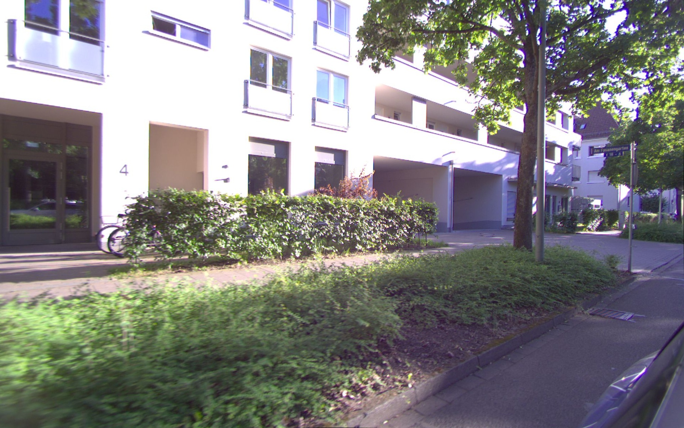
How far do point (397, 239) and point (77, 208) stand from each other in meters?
10.1

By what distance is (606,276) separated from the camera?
6615 mm

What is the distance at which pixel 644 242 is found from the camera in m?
16.5

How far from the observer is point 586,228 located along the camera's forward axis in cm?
2508

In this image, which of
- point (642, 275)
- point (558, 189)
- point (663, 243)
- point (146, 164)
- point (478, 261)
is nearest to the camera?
point (478, 261)

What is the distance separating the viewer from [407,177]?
72.4ft

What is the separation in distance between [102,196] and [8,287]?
14.9 ft

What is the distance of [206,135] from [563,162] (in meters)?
30.7

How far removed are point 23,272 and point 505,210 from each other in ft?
80.5

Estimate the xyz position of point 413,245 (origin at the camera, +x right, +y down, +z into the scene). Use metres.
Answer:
(2.54, 1.17, 11.87)

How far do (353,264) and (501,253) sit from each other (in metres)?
3.18

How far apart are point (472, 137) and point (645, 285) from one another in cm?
1963

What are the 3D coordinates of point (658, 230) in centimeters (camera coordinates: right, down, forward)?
(1654, 104, 1819)

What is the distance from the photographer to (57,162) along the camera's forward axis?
10.8 meters

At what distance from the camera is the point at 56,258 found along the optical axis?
26.7ft

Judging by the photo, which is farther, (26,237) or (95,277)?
(26,237)

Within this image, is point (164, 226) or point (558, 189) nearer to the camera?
point (164, 226)

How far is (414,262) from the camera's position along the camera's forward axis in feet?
20.9

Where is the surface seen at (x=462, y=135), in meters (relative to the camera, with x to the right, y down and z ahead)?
(8.78, -4.99, 24.73)

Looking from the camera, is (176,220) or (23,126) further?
(23,126)

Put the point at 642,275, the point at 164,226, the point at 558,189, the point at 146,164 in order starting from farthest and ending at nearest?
the point at 558,189 → the point at 146,164 → the point at 642,275 → the point at 164,226

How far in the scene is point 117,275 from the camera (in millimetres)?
6331

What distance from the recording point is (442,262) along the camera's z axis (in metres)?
6.08
